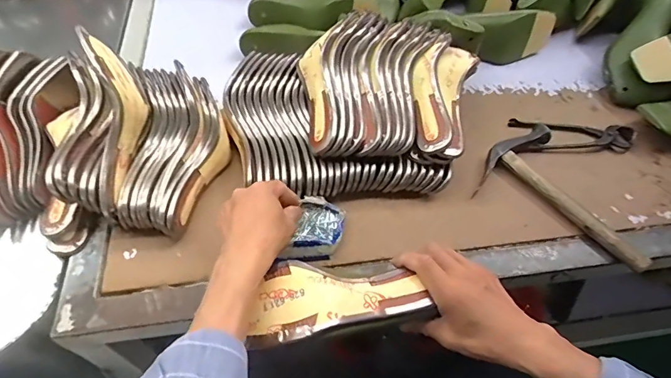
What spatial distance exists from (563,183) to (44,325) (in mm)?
639

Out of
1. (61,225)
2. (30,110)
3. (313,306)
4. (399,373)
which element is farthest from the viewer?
(399,373)

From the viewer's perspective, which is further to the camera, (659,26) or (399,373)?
(659,26)

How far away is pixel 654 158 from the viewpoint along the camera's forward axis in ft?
1.918

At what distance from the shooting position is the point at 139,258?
1.670 feet

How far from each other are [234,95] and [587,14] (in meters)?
0.720

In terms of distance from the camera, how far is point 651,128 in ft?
1.962

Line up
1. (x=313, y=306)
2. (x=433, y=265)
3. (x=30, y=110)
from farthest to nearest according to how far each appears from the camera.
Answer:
(x=30, y=110) → (x=433, y=265) → (x=313, y=306)

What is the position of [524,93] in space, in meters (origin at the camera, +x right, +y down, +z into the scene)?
(0.301, -0.152, 0.687)

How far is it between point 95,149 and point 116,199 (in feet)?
0.217

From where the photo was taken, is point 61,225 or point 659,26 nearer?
point 61,225

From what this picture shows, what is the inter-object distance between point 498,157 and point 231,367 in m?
0.429

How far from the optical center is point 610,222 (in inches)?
20.70

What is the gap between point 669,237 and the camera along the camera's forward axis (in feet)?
1.701

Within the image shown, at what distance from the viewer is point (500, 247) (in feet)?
1.708

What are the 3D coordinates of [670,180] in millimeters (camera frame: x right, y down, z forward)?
(440, -11, 568)

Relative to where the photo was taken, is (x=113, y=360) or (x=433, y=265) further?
(x=113, y=360)

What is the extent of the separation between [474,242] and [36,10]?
1037 mm

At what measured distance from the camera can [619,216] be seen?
0.534 meters

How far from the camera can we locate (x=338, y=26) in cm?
56.8

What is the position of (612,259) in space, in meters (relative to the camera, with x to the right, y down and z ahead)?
(0.321, 0.082, 0.501)

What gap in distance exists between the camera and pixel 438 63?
58.2 centimetres

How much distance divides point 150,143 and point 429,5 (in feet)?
1.681
